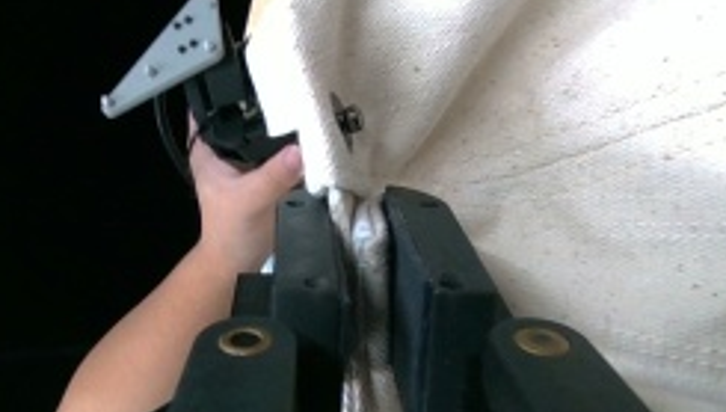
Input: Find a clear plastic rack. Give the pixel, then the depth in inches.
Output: Not found
